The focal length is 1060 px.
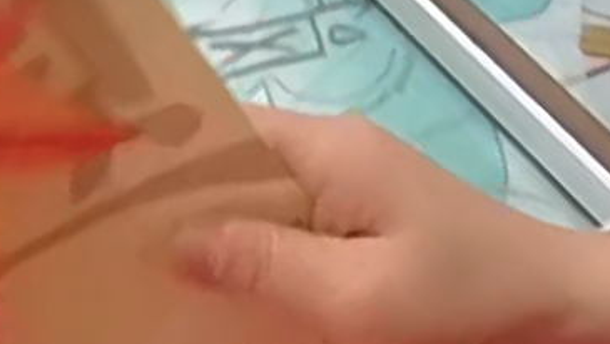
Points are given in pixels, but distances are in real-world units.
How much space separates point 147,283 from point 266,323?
0.118ft

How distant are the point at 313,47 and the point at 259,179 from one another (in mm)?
291

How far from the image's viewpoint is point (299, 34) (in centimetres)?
56.9

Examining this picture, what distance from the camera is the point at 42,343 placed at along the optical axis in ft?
0.956

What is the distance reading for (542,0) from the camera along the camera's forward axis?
1.874ft

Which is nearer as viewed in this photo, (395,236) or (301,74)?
(395,236)

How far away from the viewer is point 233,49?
0.569m

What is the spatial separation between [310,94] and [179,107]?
0.281 m

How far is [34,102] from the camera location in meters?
0.256

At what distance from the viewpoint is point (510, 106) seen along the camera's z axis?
1.651ft

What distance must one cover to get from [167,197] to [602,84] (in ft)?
1.060

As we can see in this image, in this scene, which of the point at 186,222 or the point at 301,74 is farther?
the point at 301,74

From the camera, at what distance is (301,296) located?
0.280 m

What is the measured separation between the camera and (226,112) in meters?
0.270

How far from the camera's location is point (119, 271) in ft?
0.944

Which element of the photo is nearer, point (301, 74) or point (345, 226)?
point (345, 226)

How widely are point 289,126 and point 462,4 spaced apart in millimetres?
256

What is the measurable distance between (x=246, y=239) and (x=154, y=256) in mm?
25

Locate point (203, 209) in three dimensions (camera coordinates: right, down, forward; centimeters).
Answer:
(-2.6, 1.0, 28.2)

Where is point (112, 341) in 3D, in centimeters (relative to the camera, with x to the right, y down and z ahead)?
(-5.1, 4.5, 29.7)

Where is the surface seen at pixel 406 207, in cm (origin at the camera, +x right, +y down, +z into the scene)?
(2.7, 1.0, 27.9)
